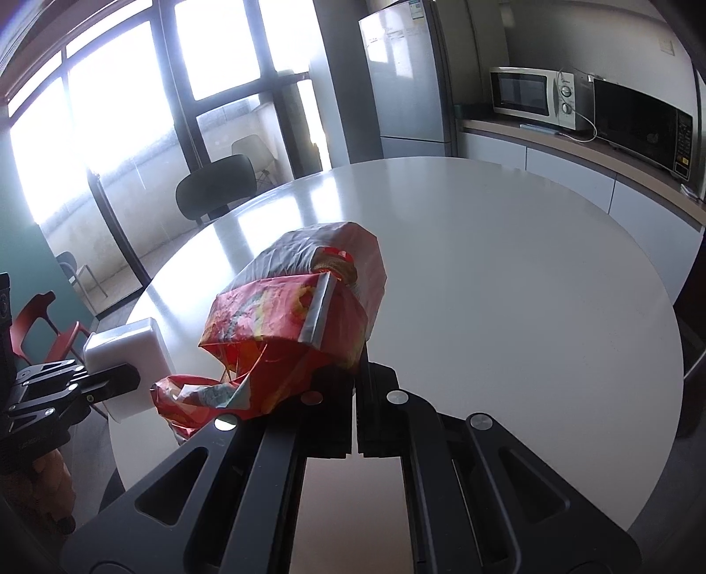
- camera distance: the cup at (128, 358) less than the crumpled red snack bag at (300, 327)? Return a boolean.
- false
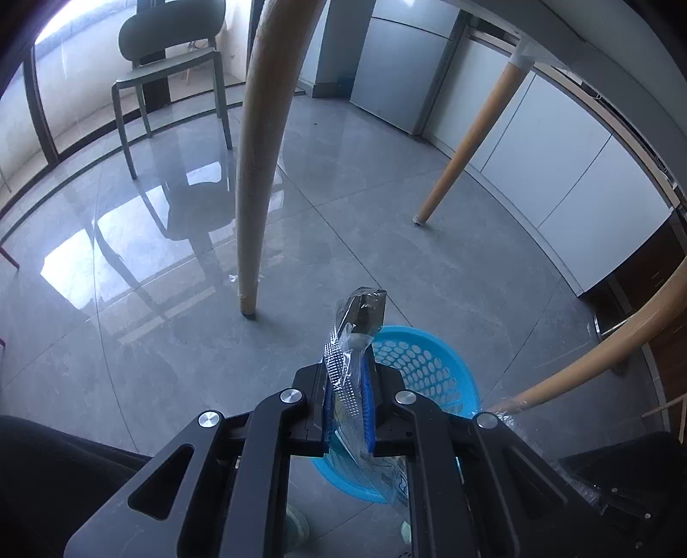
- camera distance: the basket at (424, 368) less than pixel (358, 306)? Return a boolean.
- false
